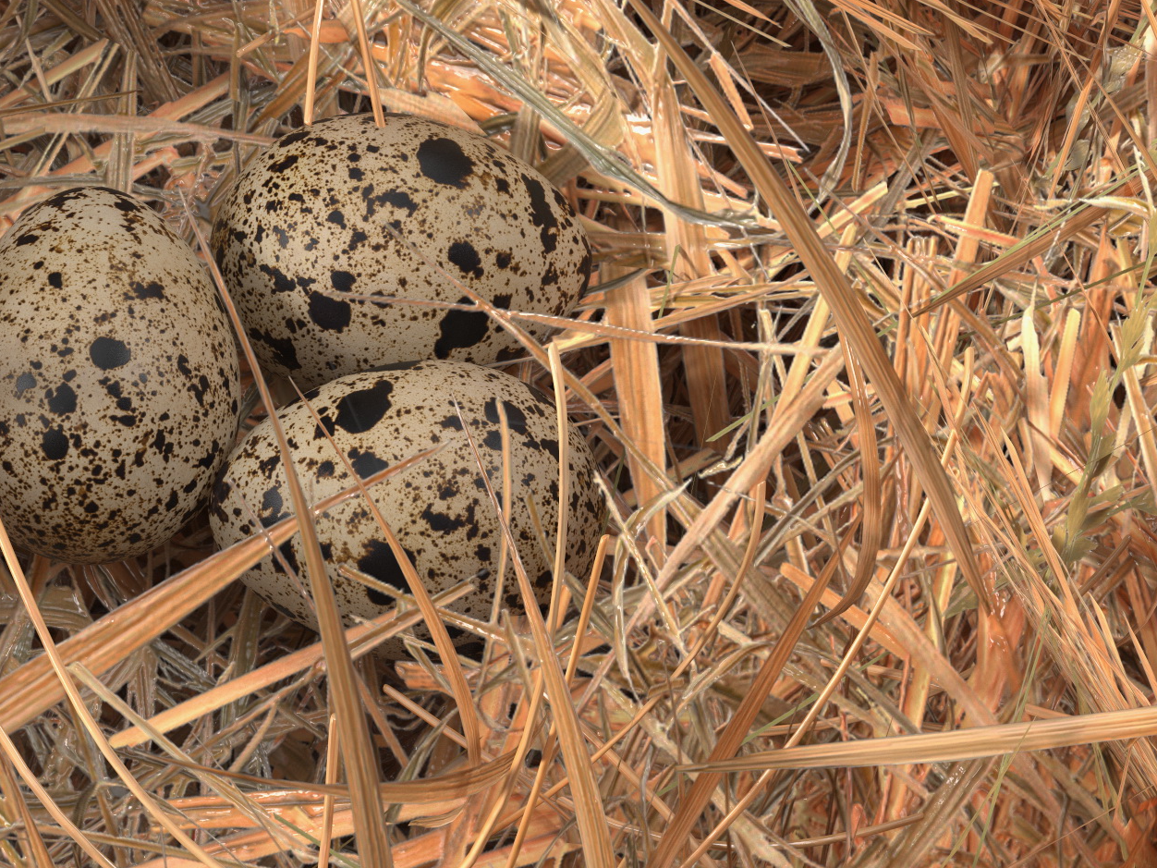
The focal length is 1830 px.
Next: overall length of the speckled egg near (417, 492). Measure in mm.
=> About 37 millimetres
Does the speckled egg near (417, 492) fit in 40 millimetres of space side to side?
=> Yep
Between the dried grass blade near (844, 311) and the speckled egg near (417, 492), which is at greater depth?
=> The speckled egg
